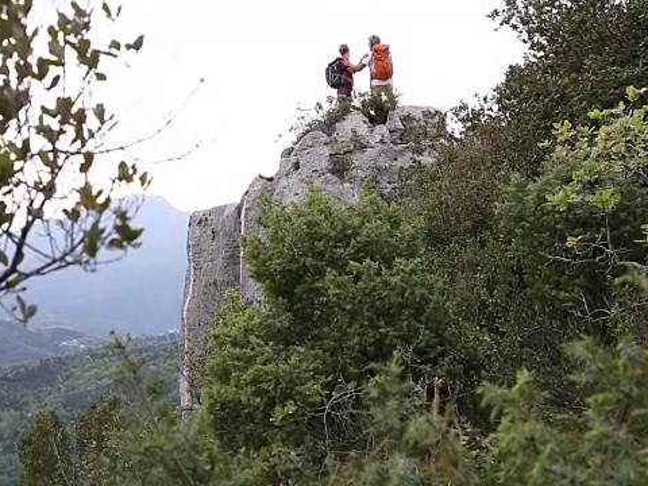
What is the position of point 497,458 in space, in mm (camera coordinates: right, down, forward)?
(592, 736, 2839)

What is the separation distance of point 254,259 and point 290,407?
1.86 metres

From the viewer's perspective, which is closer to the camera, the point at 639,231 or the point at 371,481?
the point at 371,481

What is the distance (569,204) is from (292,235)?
259cm

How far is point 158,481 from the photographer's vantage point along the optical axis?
204 centimetres

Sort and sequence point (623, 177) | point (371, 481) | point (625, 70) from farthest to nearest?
point (625, 70) → point (623, 177) → point (371, 481)

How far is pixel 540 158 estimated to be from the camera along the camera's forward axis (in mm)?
9184

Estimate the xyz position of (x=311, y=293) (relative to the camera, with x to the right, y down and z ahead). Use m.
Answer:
(-0.12, 0.49, 7.94)

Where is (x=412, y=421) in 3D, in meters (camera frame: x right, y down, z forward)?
(0.22, 0.44, 2.03)

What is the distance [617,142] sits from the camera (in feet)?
21.6

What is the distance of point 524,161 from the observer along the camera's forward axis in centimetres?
930

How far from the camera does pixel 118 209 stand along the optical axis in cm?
166

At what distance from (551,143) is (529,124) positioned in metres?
0.69

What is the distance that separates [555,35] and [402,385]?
26.5 feet

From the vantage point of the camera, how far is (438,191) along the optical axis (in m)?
11.1

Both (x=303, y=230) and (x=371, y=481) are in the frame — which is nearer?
(x=371, y=481)

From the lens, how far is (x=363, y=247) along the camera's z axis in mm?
8037

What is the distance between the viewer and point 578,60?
29.1 feet

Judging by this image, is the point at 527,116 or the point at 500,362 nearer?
the point at 500,362

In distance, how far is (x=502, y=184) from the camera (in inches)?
343

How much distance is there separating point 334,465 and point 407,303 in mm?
5207

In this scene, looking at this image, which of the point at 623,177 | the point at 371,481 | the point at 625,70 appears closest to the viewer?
the point at 371,481

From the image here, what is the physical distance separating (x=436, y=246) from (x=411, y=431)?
29.3 ft
